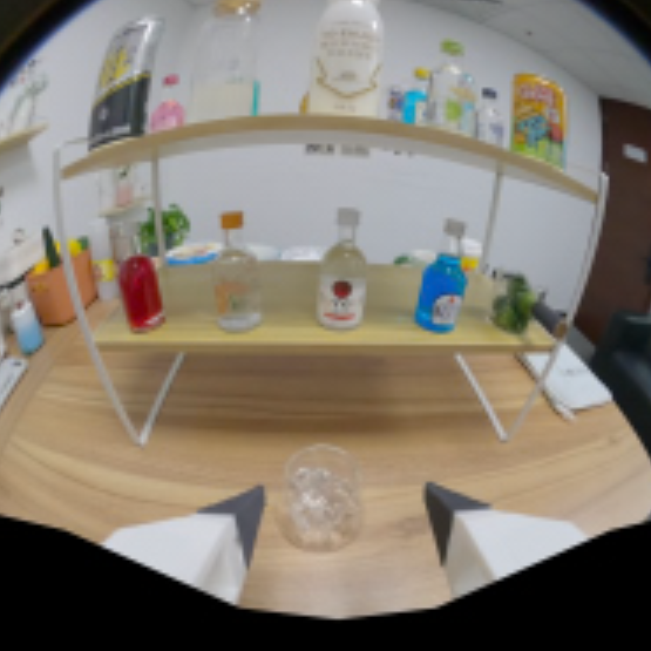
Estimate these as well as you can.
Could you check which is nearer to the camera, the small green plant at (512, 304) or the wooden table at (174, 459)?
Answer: small green plant
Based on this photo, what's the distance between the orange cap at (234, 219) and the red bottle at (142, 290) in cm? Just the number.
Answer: 10.3
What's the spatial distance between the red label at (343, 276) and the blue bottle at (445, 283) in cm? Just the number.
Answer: 8.7
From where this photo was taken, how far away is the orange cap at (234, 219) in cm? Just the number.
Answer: 21.5
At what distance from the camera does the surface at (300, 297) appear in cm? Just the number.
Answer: 31.5
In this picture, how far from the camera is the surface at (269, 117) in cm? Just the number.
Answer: 15.5
